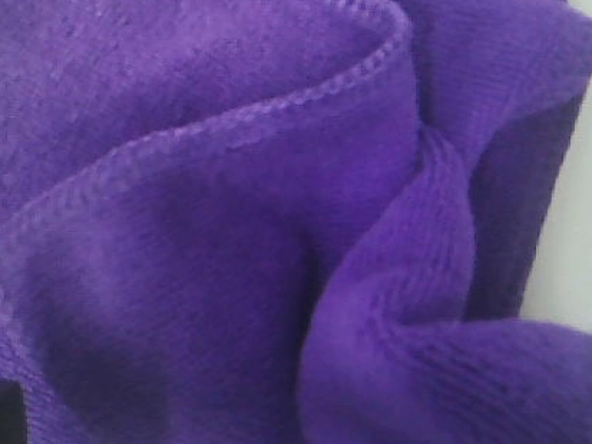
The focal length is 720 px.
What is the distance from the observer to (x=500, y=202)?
12.7 cm

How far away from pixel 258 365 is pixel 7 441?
0.041 metres

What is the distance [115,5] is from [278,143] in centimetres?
4.0

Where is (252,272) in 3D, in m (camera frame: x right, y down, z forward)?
(-0.007, 0.008, 0.119)

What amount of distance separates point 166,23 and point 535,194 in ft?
0.231

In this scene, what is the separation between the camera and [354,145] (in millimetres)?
115

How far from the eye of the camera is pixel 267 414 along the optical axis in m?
0.118

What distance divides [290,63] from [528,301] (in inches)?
2.45

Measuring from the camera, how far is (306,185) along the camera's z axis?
0.385 feet

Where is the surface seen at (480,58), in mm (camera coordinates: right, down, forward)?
(29, -26, 117)

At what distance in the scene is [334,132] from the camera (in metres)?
0.113

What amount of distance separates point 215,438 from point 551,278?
67 mm

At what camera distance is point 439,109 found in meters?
0.119

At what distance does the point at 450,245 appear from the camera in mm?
108

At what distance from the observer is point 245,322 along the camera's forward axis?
0.118 m

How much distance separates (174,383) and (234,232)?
27 millimetres

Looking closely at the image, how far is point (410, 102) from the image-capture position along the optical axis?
0.373ft

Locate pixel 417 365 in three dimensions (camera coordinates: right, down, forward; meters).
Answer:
(0.016, 0.019, 0.095)
